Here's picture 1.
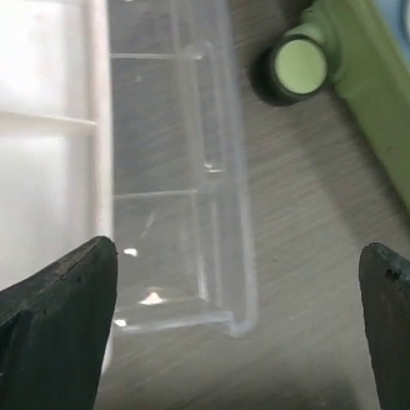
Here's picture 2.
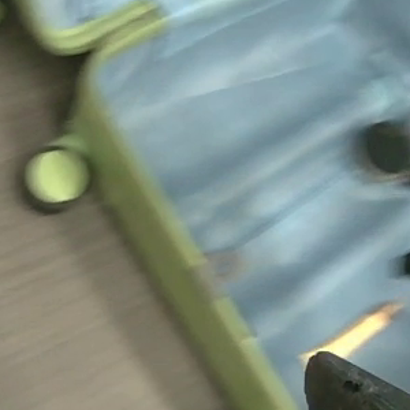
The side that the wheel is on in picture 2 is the left.
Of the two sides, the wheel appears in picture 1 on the right.
